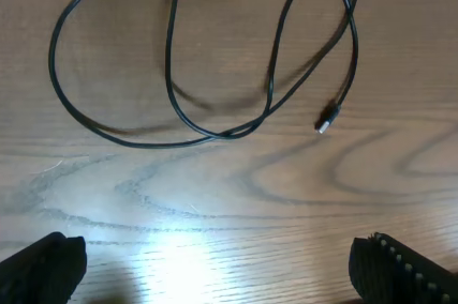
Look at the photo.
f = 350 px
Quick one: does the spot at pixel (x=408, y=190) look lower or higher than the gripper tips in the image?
higher
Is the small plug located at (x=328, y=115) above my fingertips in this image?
yes
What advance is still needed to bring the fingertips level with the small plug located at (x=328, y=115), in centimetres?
27.1
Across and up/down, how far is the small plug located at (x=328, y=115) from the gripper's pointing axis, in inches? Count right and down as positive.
[+4.5, +3.0]
